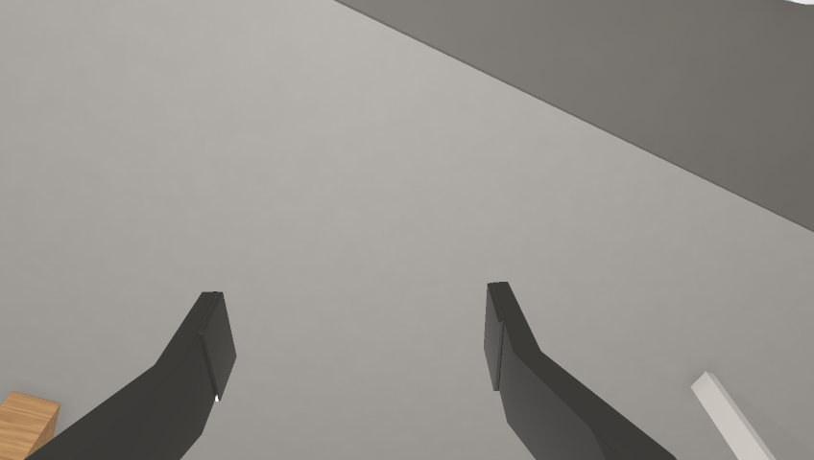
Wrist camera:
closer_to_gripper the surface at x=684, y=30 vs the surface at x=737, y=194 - the surface at x=684, y=30
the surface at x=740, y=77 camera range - 40 centimeters
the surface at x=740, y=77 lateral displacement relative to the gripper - 27 centimeters to the right
